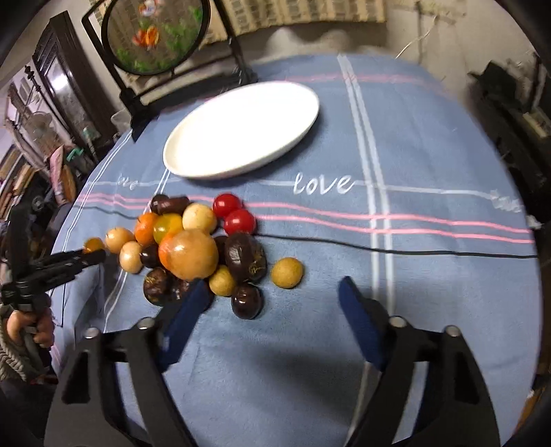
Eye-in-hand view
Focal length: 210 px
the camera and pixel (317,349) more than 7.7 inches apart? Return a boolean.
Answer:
False
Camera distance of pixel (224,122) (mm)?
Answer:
346 millimetres
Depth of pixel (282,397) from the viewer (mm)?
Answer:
126 millimetres
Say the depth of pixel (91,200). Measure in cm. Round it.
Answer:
36 centimetres
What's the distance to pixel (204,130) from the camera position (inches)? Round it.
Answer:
14 inches
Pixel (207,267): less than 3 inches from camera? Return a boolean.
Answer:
False
